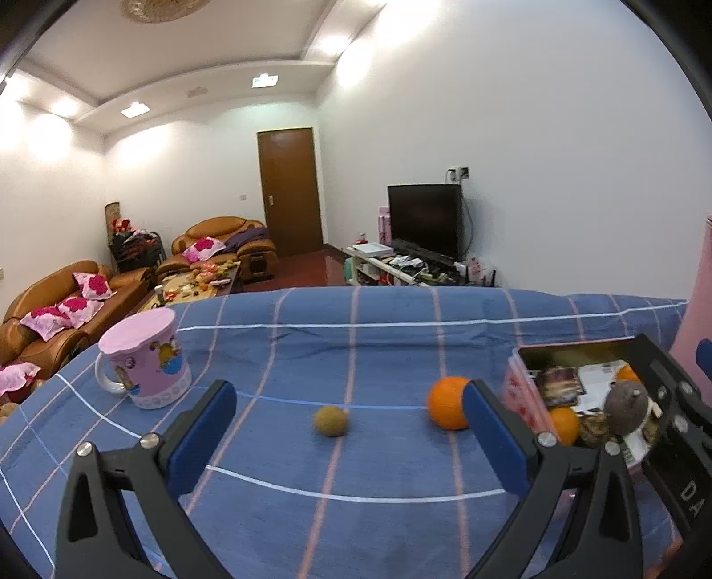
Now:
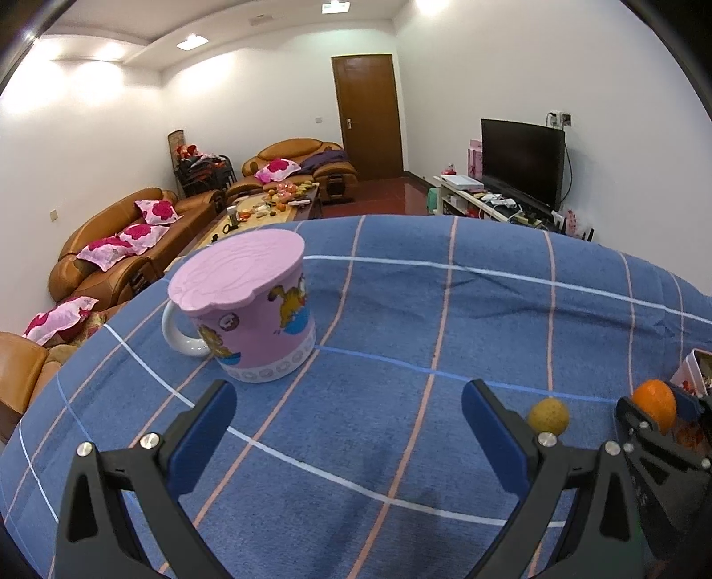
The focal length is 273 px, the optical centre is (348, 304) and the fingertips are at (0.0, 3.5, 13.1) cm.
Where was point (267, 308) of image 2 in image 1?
[150, 355]
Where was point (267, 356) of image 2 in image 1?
[155, 388]
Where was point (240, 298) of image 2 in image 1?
[133, 346]
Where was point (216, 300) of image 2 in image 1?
[123, 348]
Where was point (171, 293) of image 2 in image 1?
[100, 346]
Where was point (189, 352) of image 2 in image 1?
[112, 391]
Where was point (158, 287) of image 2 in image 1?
[92, 349]
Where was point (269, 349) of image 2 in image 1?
[155, 384]
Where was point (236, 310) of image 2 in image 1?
[132, 354]
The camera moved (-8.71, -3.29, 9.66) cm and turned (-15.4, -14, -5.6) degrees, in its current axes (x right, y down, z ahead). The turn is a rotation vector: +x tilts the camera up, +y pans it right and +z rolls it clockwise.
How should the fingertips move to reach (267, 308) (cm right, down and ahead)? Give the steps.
In image 1: (150, 355)
Lens distortion: too large to triangulate
Estimated depth ≈ 15.5 cm
Right of the camera = (x − centre x) × depth / focal length = (267 − 348) × 15.5 / 273 = -4.6 cm
Down from the camera = (y − centre y) × depth / focal length = (308 − 304) × 15.5 / 273 = 0.2 cm
From the fingertips = (right, down, depth) − fingertips = (-4.6, 0.2, 15.5) − (0.0, 3.5, 13.1) = (-4.6, -3.3, 2.4) cm
Would closing now pinch that exact spot? no
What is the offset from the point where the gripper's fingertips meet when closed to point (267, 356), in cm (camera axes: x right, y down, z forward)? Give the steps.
In image 1: (155, 388)
Lens distortion: too large to triangulate
Estimated depth ≈ 17.4 cm
Right of the camera ≈ -5.3 cm
Down from the camera ≈ 3.5 cm
From the fingertips = (right, down, depth) − fingertips = (-5.3, 3.5, 17.4) − (0.0, 3.5, 13.1) = (-5.3, 0.0, 4.3) cm
Would closing now pinch that exact spot? no
